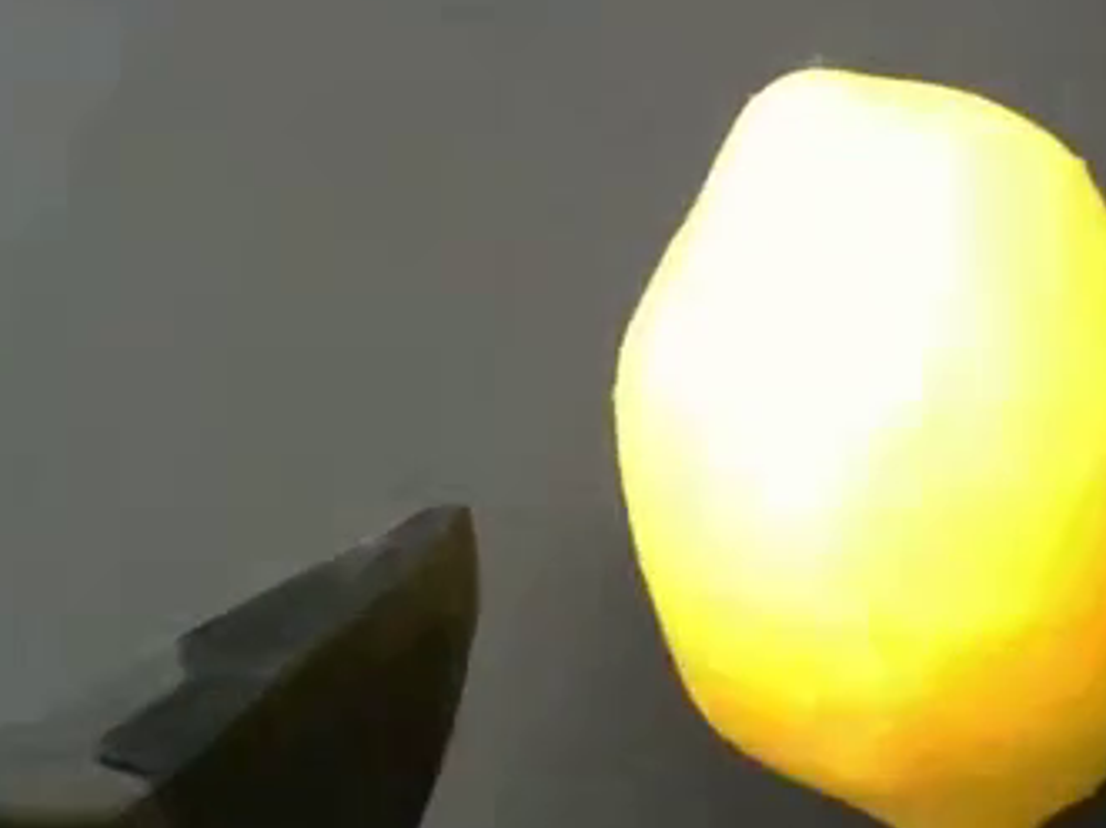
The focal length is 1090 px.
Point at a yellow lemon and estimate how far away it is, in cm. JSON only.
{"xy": [913, 475], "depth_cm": 8.4}
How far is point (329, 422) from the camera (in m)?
0.149
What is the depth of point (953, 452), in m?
0.084
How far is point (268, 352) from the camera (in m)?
0.153
